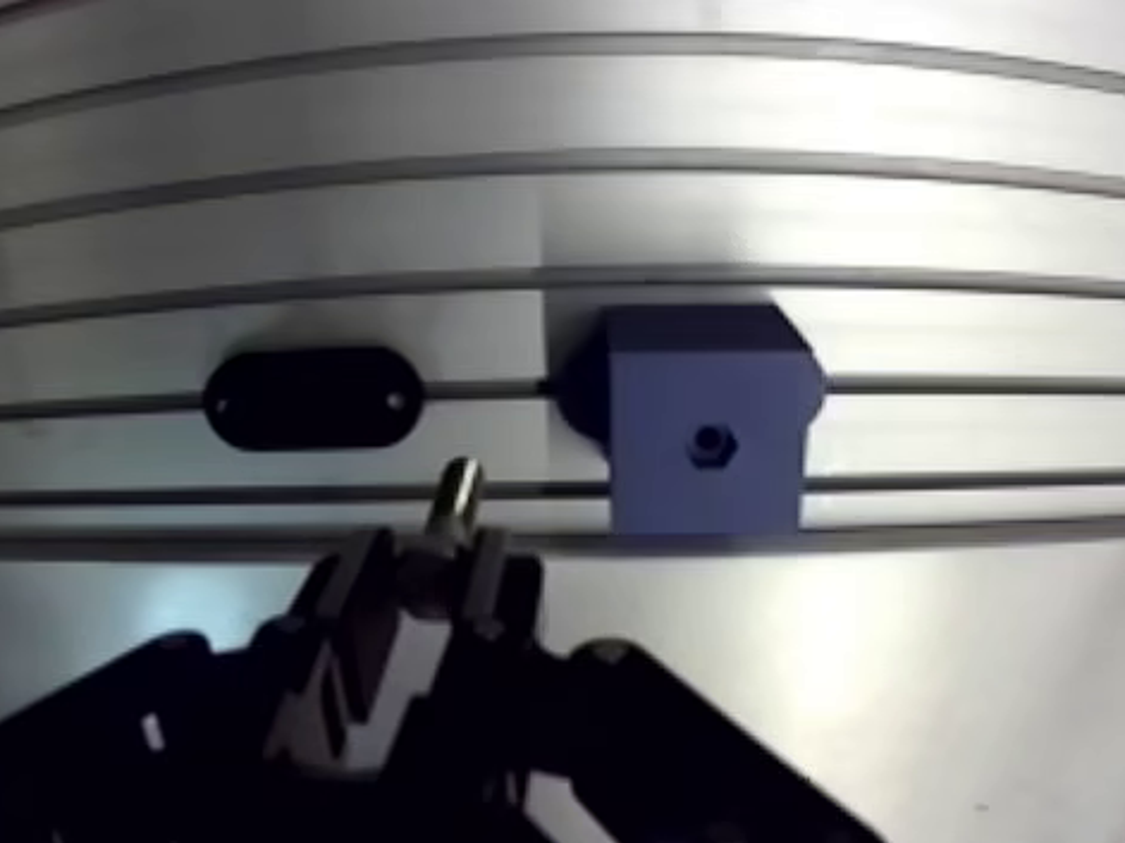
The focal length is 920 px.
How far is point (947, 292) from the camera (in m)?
0.387
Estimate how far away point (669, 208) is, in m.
0.373
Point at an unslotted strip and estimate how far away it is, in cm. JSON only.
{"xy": [660, 220], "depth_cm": 37.4}
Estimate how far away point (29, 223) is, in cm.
36.8
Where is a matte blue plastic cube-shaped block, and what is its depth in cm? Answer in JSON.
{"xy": [715, 376], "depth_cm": 33.1}
